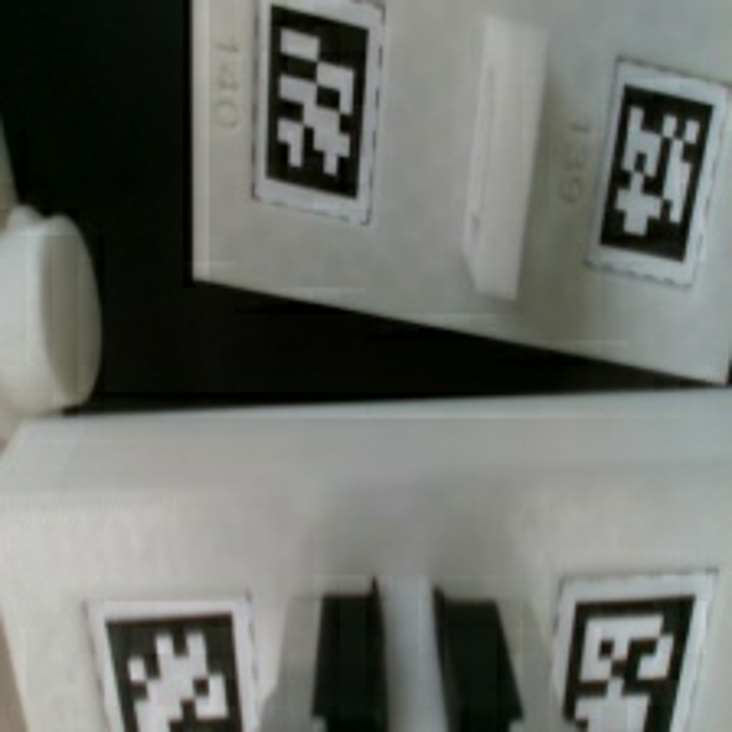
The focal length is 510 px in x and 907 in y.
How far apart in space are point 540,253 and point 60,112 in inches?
4.38

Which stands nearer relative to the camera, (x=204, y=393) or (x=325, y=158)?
(x=325, y=158)

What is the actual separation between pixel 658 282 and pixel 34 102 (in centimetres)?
14.5

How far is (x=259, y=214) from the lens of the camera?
11.3 centimetres

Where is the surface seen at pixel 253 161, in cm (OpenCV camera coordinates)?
(-2.5, -2.4, 11.0)

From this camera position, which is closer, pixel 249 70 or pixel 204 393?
pixel 249 70

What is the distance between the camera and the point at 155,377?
0.439ft

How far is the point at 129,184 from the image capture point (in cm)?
12.3

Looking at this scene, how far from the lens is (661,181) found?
11.2cm

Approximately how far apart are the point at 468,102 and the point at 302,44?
3.5cm

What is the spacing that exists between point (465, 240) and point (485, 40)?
0.023 meters

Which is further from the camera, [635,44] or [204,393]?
[204,393]

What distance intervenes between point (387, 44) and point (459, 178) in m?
0.022

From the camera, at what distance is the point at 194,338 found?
0.432 ft

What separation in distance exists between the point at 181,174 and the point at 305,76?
36mm

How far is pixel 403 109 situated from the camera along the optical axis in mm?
109

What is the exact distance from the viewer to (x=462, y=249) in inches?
4.52

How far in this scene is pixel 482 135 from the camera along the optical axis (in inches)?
4.10

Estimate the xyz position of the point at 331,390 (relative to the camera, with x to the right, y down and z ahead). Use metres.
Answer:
(-0.010, 0.004, 0.136)

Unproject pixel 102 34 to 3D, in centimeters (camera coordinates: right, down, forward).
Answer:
(-6.0, -4.1, 11.6)

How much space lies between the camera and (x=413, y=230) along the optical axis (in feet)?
0.374
